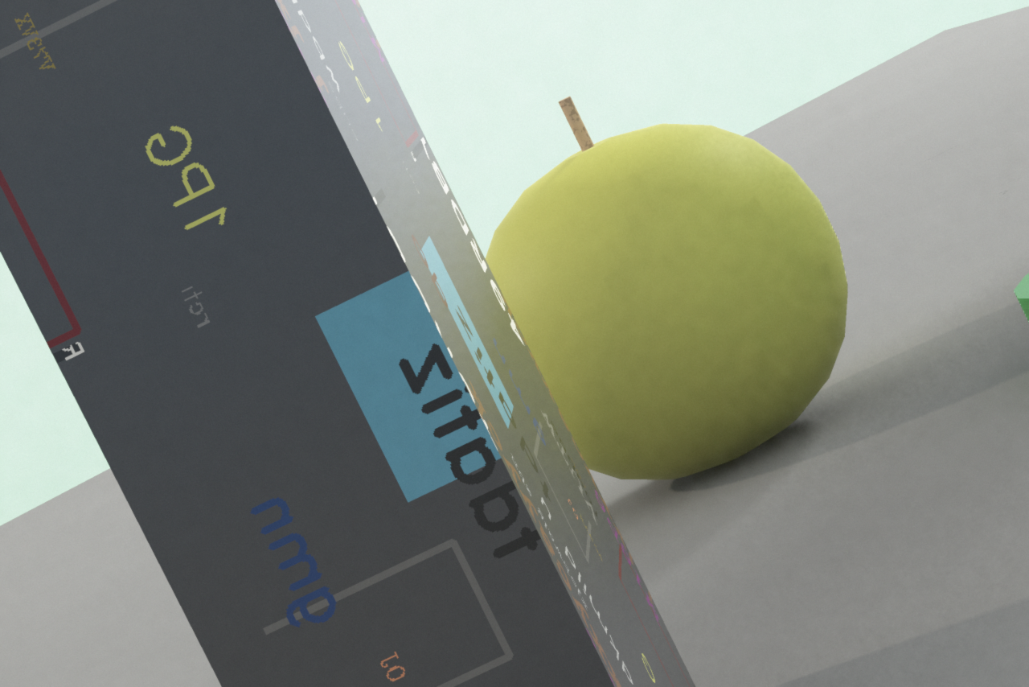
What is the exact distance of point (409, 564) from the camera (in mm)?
358

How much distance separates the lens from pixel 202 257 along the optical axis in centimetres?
35.4

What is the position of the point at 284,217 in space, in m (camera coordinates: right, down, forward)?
(-0.024, -0.013, 0.354)

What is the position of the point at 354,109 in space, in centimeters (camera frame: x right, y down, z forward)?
(-1.8, -2.6, 37.5)

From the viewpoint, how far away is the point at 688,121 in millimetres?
3438

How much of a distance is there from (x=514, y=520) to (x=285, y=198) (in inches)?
1.66

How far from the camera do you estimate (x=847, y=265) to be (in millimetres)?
788

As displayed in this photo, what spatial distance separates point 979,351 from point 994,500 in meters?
0.120

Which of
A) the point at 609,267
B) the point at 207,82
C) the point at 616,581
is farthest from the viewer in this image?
the point at 609,267

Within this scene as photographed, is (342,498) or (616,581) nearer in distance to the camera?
(342,498)

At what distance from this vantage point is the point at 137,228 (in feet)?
1.162

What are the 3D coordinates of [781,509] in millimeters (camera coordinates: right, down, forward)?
(44, 27, 552)

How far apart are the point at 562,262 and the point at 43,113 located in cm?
24.4

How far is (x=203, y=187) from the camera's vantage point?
353 millimetres

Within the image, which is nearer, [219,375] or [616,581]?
[219,375]

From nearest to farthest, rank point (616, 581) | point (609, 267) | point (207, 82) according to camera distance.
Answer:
point (207, 82), point (616, 581), point (609, 267)

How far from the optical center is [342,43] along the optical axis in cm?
39.4

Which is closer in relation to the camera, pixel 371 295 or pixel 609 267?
pixel 371 295

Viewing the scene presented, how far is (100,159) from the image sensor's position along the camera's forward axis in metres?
0.353

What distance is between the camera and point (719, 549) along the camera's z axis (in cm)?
54.4

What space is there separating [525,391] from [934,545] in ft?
0.296

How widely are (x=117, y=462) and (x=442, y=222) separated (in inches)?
2.67

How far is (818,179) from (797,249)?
1.311 feet
